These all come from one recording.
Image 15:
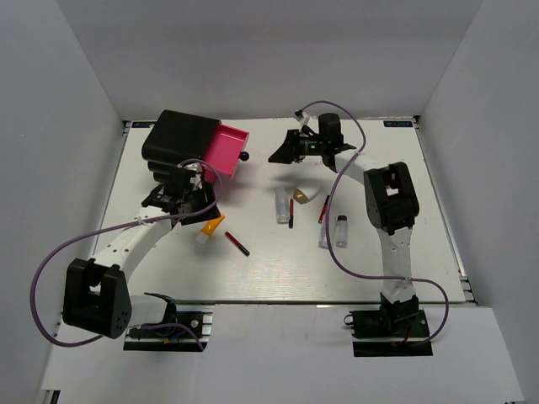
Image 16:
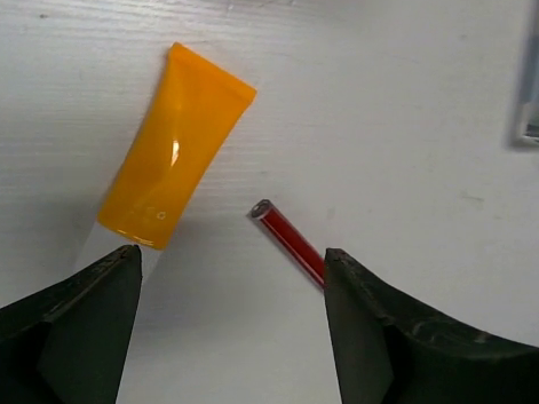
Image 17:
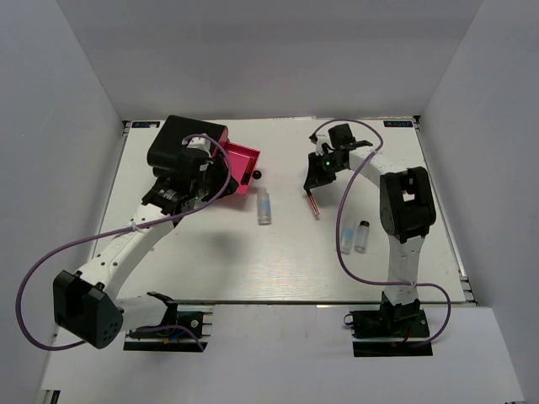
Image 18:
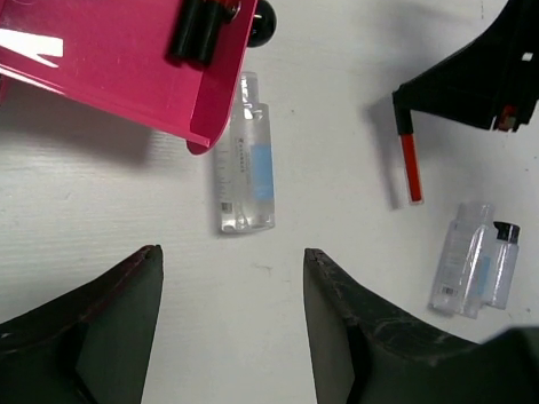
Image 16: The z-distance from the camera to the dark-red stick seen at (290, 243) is 10in.
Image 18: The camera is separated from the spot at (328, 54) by 16in.
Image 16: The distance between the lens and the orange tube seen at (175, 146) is 8in.
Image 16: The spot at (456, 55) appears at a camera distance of 10in.
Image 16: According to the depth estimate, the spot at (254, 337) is 11in from the camera.
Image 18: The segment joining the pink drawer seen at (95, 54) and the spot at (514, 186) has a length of 19in.
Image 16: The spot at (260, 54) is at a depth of 9in.
